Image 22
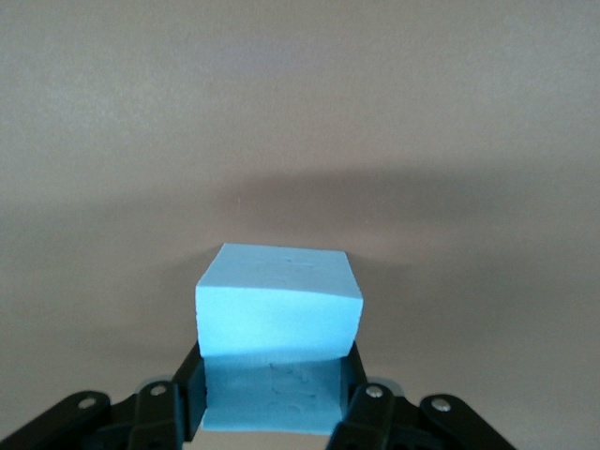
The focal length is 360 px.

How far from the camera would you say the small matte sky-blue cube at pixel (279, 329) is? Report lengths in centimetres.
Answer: Roughly 13.4 cm from the viewpoint.
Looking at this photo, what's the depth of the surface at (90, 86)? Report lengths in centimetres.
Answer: It's about 16.5 cm away.
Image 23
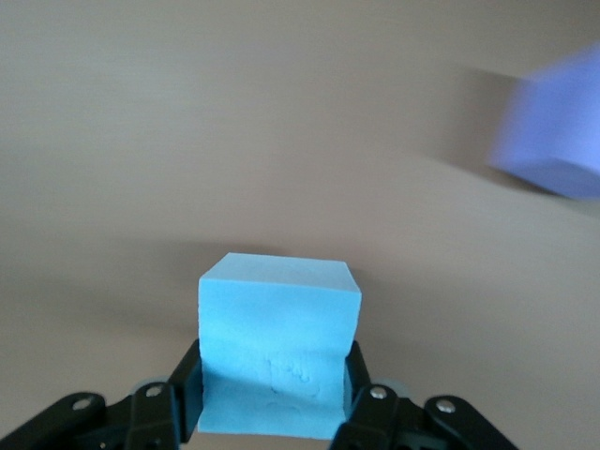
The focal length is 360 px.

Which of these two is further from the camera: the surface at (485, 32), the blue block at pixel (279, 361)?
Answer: The farther one is the surface at (485, 32).
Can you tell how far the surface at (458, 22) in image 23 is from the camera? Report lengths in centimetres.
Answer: Its depth is about 23.3 cm.
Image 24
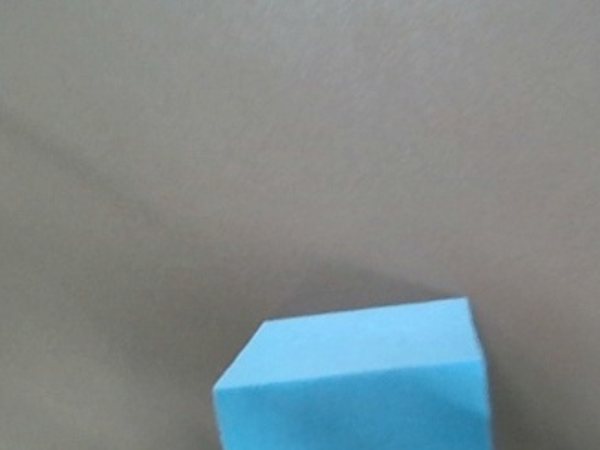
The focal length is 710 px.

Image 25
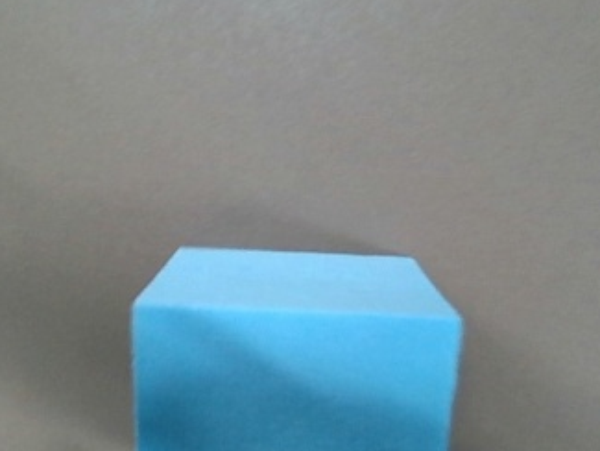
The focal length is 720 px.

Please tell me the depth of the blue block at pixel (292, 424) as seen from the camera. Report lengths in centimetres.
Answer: Somewhere near 13.2 cm.
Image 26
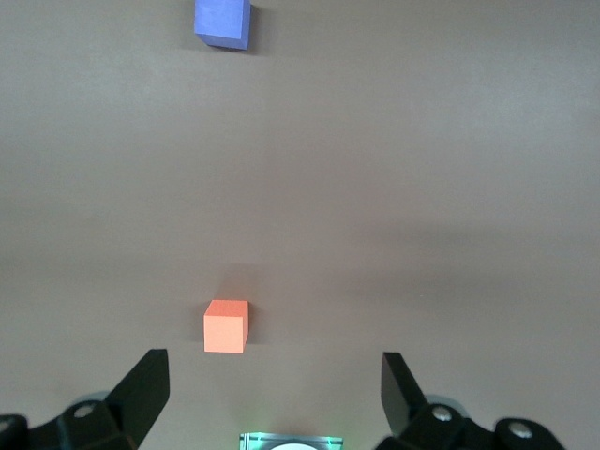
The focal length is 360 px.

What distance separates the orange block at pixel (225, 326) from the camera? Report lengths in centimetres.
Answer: Maybe 56.5 cm.
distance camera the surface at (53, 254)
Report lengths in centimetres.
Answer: It's 58.9 cm away.
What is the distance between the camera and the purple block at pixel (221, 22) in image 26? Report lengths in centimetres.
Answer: The depth is 45.9 cm.
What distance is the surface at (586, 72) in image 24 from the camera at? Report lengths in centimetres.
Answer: Its depth is about 20.0 cm.
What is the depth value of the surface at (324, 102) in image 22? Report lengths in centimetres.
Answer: 17.1 cm or so.
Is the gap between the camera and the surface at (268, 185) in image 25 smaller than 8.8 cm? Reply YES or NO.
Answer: NO.
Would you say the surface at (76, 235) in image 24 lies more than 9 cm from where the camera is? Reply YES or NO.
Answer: YES.
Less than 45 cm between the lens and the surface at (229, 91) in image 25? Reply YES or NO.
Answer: YES.
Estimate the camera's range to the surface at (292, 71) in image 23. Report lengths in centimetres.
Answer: It's about 22.7 cm away.
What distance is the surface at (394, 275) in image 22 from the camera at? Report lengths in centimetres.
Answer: 19.2 cm from the camera.
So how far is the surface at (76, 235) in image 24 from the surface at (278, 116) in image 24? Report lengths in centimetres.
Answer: About 7.4 cm apart.
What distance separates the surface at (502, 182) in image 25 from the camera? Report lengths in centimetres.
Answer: About 19.1 cm from the camera.
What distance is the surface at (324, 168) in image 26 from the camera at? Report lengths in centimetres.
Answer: About 56.2 cm.
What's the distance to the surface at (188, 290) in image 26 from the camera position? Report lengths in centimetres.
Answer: 60.8 cm from the camera.
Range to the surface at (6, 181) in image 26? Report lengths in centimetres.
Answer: Approximately 55.9 cm.
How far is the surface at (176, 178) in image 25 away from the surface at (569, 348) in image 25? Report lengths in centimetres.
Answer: Approximately 11.7 cm.
